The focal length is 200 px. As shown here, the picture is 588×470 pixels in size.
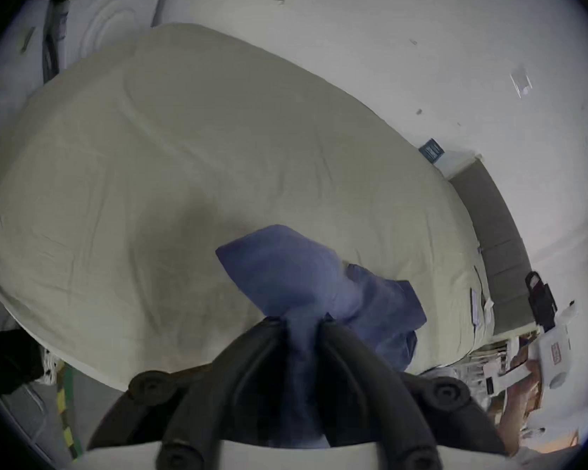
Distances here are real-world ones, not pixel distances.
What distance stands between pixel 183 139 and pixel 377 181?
476mm

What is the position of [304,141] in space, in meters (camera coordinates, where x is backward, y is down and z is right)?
(-0.417, -0.210, 0.023)

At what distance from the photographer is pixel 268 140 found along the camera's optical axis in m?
0.36

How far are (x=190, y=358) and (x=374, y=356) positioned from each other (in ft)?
0.66

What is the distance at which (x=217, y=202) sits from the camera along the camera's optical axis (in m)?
0.26

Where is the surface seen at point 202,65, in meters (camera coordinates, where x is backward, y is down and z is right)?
(-0.381, -0.462, -0.262)

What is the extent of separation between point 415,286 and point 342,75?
3.380ft

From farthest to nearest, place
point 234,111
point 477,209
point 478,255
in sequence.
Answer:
point 477,209
point 478,255
point 234,111

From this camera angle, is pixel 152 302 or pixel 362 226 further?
pixel 362 226

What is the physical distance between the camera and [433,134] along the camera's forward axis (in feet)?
3.17

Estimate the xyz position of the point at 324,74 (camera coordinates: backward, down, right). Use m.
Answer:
(-0.805, -0.832, 0.149)

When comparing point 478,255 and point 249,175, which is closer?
point 249,175

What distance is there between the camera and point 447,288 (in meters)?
0.50

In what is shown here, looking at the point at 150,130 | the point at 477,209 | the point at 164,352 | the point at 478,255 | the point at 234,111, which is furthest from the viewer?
the point at 477,209

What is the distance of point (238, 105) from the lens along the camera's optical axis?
369 millimetres

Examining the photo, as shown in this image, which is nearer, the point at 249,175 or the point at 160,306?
the point at 160,306

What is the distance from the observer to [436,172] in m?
0.99

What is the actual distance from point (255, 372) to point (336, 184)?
1.281 ft

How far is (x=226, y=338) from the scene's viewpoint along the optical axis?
0.667 ft

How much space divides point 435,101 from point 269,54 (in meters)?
0.94

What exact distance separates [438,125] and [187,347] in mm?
1486

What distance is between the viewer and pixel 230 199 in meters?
0.28

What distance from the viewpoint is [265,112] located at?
0.40 metres
